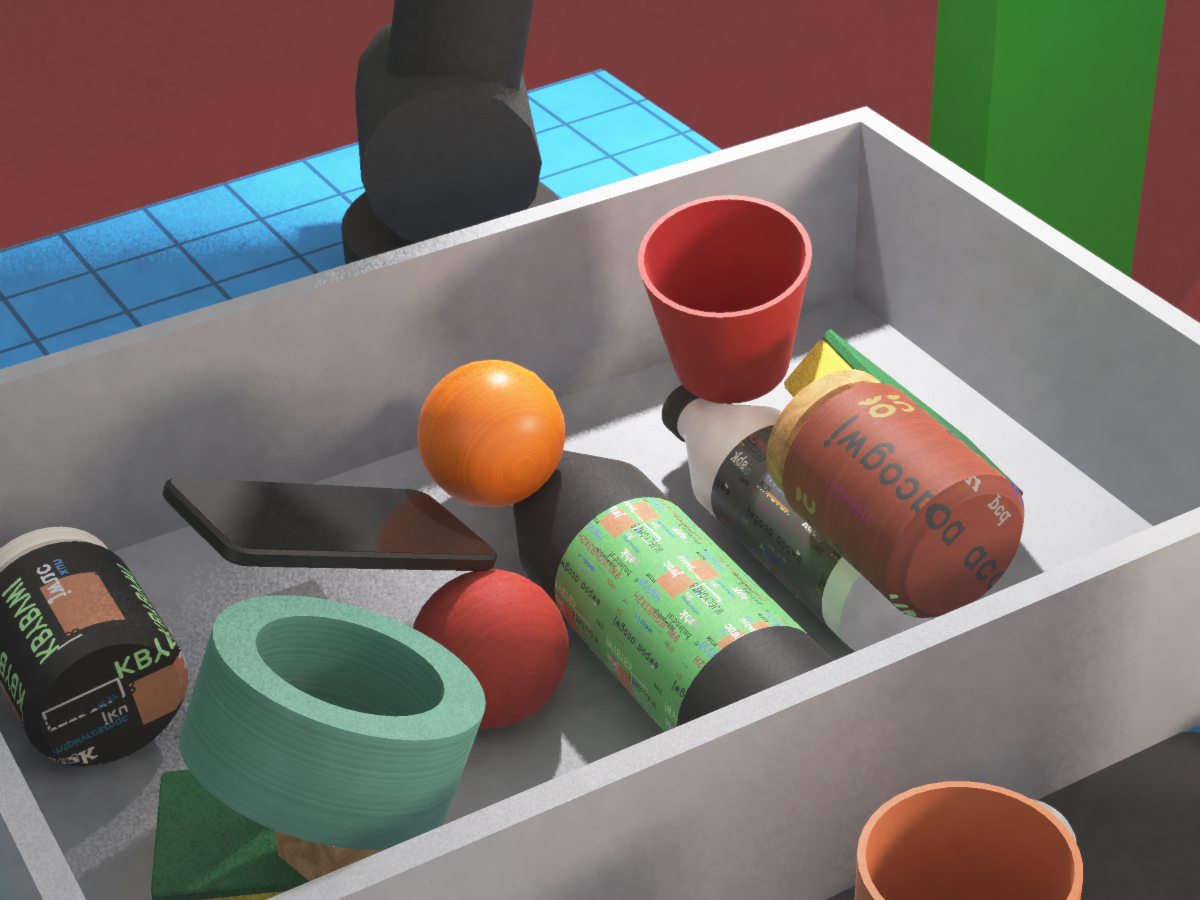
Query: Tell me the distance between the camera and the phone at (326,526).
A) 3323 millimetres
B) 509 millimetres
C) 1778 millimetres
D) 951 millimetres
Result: D)
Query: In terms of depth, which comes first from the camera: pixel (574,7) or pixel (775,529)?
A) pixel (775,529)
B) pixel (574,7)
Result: A)
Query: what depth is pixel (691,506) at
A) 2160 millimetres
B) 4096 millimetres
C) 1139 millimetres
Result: C)
